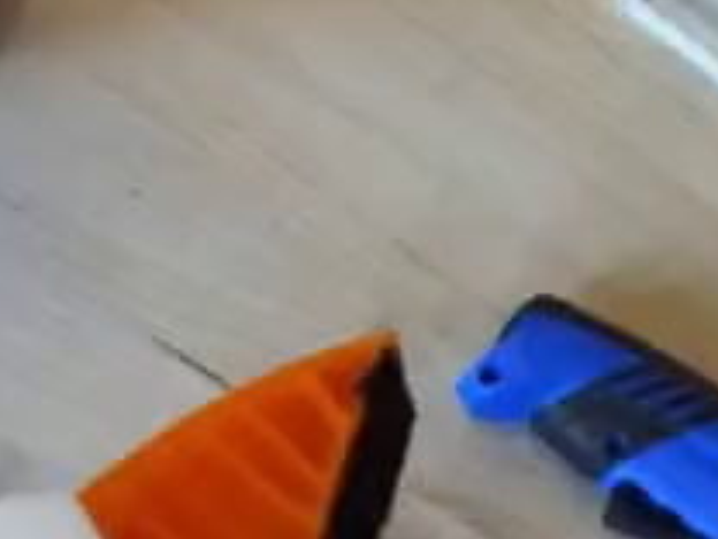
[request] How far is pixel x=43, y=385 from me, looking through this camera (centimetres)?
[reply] Approximately 39.1 centimeters
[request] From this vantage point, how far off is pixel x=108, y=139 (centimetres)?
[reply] Approximately 43.1 centimeters
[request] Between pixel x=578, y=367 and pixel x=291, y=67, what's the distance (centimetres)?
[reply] Approximately 15.2 centimeters
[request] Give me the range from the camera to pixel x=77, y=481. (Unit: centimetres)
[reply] Approximately 38.0 centimeters
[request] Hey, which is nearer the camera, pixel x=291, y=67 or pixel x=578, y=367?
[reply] Pixel x=578, y=367
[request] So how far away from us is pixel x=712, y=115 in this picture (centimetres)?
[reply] Approximately 45.7 centimeters
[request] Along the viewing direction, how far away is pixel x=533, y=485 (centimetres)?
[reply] Approximately 38.7 centimeters
